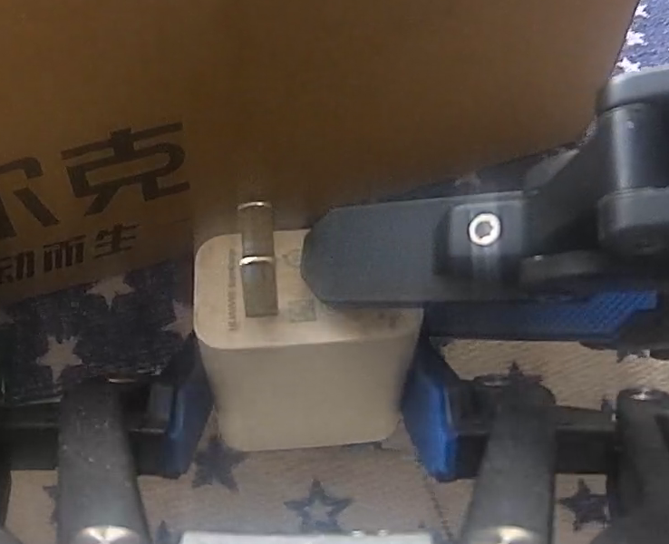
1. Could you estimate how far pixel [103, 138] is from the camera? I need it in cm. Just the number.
16.1
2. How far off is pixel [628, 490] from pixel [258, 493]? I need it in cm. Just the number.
10.8
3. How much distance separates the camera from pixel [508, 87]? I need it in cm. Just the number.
21.4
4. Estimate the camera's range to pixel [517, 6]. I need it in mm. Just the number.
183
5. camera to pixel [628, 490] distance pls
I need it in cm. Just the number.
7.9
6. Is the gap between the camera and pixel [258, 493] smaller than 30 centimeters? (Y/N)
Y.
